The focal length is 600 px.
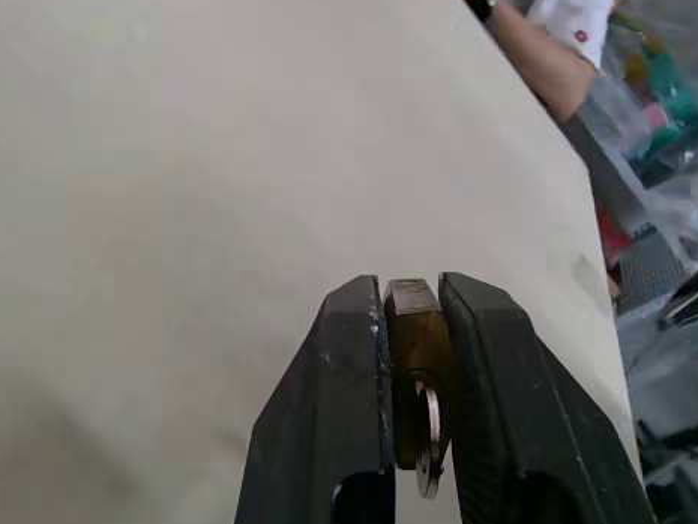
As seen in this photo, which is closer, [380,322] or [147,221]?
[380,322]

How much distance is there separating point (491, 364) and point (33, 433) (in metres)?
0.080

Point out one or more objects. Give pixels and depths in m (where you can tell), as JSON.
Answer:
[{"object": "small silvery ring", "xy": [431, 437]}, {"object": "brass padlock", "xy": [412, 325], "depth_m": 0.083}]

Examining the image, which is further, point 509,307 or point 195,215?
point 195,215

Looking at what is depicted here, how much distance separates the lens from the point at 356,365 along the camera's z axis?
70 mm

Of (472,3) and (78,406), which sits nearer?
(78,406)

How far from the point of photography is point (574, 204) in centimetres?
48.5

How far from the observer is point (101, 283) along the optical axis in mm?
126

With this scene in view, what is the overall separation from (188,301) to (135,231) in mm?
21

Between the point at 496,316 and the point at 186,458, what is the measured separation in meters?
0.074

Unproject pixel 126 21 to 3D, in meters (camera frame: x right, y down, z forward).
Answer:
(-0.068, -0.074, 0.178)

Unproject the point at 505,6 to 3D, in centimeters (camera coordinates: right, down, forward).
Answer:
(20.9, -34.3, 77.7)

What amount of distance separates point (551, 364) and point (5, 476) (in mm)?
87

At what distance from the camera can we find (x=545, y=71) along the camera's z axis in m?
0.813

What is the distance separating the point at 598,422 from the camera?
2.64 inches

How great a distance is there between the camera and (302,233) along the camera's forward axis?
0.188 m

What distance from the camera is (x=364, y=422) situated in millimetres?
63

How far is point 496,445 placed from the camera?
0.063 m
